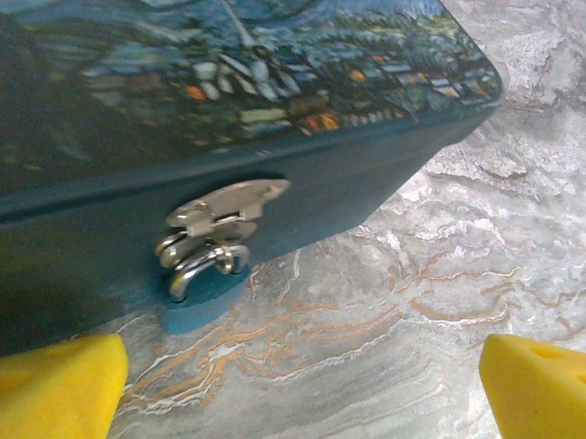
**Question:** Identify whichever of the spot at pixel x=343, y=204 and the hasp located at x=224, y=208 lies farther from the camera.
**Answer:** spot at pixel x=343, y=204

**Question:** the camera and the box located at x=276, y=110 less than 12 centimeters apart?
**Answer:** yep

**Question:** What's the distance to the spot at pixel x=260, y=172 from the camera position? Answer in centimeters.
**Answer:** 6.1

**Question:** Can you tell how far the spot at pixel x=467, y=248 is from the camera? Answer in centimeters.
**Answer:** 17.1

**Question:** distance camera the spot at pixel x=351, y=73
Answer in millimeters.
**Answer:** 75

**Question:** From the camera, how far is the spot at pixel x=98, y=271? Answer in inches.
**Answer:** 2.6

